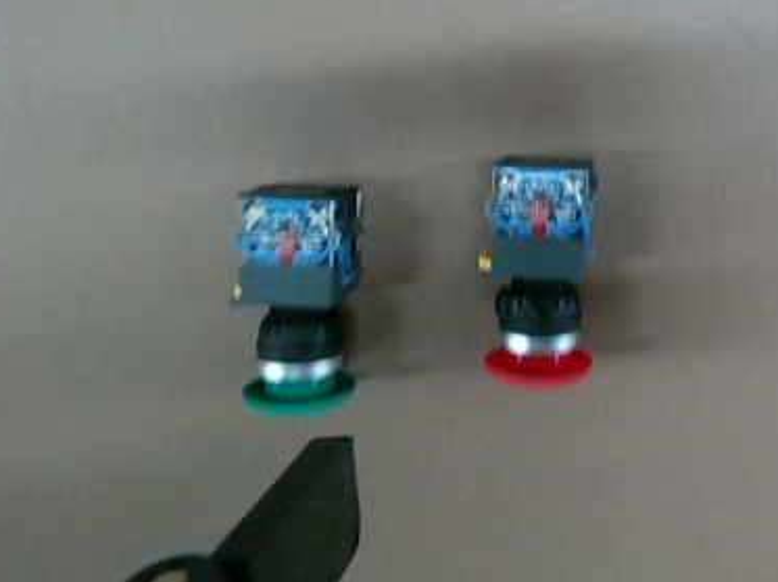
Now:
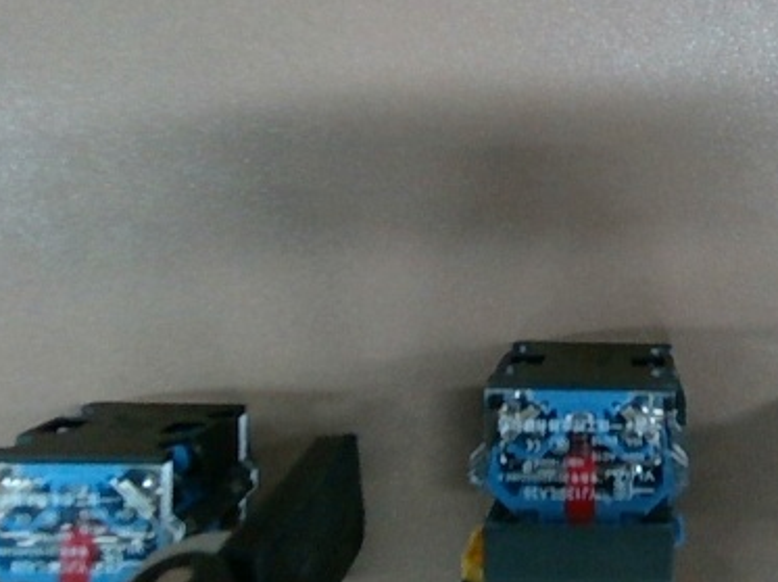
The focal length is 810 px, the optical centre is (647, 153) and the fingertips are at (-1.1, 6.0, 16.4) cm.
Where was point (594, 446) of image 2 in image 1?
[547, 198]
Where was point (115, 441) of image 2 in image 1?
[302, 192]
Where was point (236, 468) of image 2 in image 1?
[356, 219]
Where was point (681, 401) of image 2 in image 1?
[593, 178]
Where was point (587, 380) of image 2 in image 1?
[546, 165]
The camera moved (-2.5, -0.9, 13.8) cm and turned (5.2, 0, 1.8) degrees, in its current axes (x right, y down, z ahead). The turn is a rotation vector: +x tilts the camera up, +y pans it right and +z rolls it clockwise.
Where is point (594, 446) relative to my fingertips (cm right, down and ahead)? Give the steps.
Match in image 1: (547, 198)
Lens distortion: small
Corrected for the turn = (547, 198) rotated by (-5.2, 0, -1.8) degrees = (549, 275)
Parallax in y = 275 - 446 = -171 px
Pixels from centre = 275 - 153 = 122 px
Depth = (focal length * move down - pixels from centre * move ahead) / parallax = (810 * (-0.9) - 122 * 13.8) / (-171) = (-729 - 1683.6) / (-171) = -2412.6 / (-171) = 14.1 cm
Right of the camera = (x - centre x) * depth / focal length = (594 - 647) * 14.1 / 810 = -0.9 cm
Down from the camera = (y - centre y) * depth / focal length = (446 - 153) * 14.1 / 810 = 5.1 cm
From the fingertips = (right, down, depth) - fingertips = (-0.9, 5.1, 14.1) - (-1.1, 6.0, 16.4) = (0.2, -0.9, -2.3) cm
Between the fingers? maybe
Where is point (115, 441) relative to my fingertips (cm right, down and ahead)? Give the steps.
Match in image 1: (302, 192)
Lens distortion: small
Corrected for the turn = (302, 192) rotated by (-5.2, 0, -1.8) degrees = (301, 277)
Parallax in x = 301 - 115 = 186 px
Pixels from centre = 301 - 647 = -346 px
Depth = (focal length * move right - pixels from centre * move ahead) / parallax = (810 * (-2.5) - (-346) * 13.8) / 186 = (-2025 - (-4774.8)) / 186 = 2749.8 / 186 = 14.8 cm
Right of the camera = (x - centre x) * depth / focal length = (115 - 647) * 14.8 / 810 = -9.7 cm
Down from the camera = (y - centre y) * depth / focal length = (441 - 153) * 14.8 / 810 = 5.3 cm
From the fingertips = (right, down, depth) - fingertips = (-9.7, 5.3, 14.8) - (-1.1, 6.0, 16.4) = (-8.6, -0.7, -1.6) cm
Between the fingers? no
